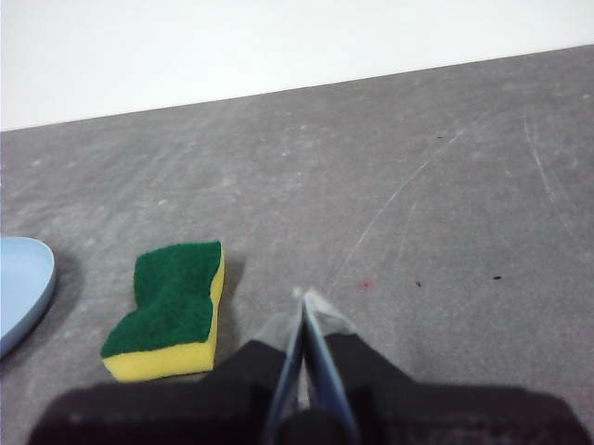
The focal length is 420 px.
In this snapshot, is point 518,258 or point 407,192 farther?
point 407,192

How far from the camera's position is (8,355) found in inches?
12.26

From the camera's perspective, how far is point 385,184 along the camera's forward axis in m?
0.421

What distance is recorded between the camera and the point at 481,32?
68.3 cm

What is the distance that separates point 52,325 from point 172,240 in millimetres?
120

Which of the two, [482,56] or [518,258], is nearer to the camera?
[518,258]

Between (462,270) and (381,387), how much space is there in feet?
0.877

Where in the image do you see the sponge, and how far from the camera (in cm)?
(172,309), 27.2 cm

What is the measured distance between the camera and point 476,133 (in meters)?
0.482

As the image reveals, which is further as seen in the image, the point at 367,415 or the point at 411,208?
the point at 411,208

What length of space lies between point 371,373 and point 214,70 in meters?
0.754

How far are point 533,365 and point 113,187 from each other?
48.6 cm

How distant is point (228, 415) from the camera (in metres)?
0.053

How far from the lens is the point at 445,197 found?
15.11 inches

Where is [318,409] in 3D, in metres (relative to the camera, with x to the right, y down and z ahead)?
(0.003, 0.042, 0.095)

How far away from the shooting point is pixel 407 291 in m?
0.296

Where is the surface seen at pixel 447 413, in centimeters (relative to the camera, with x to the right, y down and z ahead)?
(1.8, 2.5, 5.4)

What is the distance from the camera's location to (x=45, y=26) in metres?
0.733
